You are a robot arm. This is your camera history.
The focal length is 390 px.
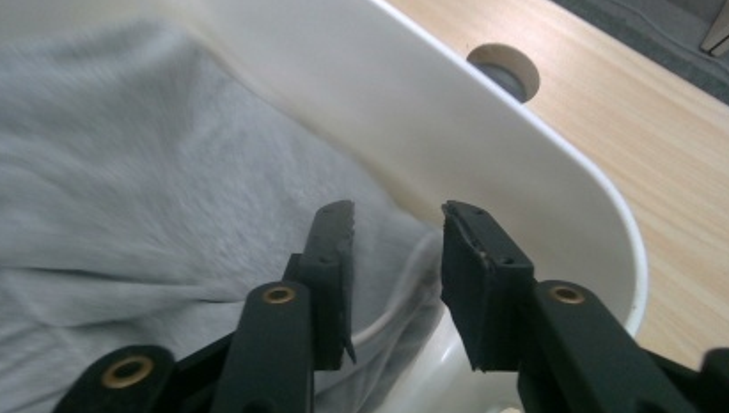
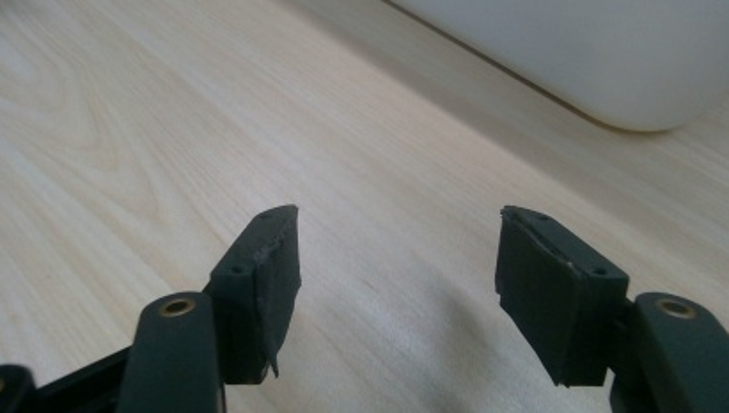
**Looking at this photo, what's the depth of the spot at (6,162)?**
14.3 cm

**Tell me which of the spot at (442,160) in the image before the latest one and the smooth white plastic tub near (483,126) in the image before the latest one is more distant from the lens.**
the spot at (442,160) in the image before the latest one

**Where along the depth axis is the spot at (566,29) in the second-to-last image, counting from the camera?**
26.9 cm

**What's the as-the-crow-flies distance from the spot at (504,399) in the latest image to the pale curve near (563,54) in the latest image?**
13.0 cm

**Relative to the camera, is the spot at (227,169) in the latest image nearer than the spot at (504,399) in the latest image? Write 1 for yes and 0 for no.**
0

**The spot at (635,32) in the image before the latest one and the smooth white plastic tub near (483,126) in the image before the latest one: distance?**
146.6 cm

